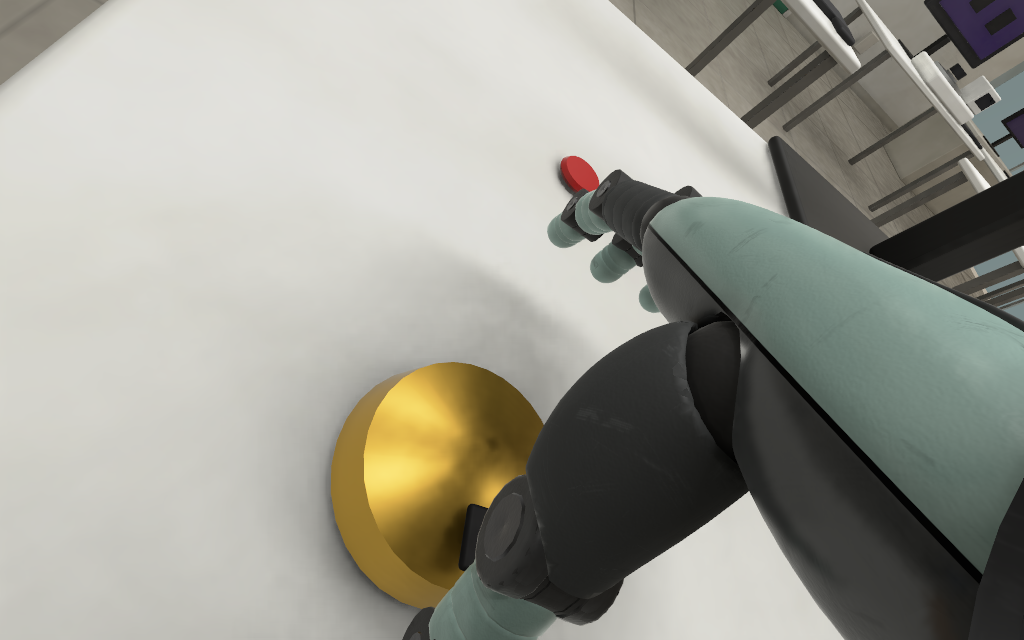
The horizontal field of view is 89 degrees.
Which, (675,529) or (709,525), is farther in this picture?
(709,525)

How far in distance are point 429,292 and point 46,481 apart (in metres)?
0.128

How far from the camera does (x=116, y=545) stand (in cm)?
12.3

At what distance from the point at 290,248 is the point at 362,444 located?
7.9 centimetres

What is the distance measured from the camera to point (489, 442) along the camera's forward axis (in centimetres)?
16.4

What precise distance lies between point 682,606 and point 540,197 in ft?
0.682

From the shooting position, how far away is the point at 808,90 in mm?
4955

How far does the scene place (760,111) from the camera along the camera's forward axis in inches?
69.23

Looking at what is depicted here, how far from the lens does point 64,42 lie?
0.172 m

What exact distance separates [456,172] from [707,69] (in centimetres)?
360.1

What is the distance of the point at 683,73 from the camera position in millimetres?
533

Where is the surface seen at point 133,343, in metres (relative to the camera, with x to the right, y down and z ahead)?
(-0.104, 0.006, 0.144)

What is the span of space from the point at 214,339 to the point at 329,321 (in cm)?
3.6

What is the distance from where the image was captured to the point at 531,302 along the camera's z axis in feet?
0.806

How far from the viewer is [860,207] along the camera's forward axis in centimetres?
406.1

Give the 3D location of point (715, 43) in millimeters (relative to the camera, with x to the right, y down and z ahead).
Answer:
(852, -1157, 2176)

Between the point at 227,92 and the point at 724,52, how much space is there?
168.74 inches

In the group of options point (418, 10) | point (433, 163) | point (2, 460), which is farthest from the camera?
point (418, 10)

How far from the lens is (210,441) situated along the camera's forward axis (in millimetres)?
144

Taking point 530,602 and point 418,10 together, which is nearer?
point 530,602

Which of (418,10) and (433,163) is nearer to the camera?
(433,163)

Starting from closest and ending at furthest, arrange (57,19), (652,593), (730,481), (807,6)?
(730,481)
(652,593)
(57,19)
(807,6)

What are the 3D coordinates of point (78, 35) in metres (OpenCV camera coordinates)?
(-0.146, -0.096, 0.175)
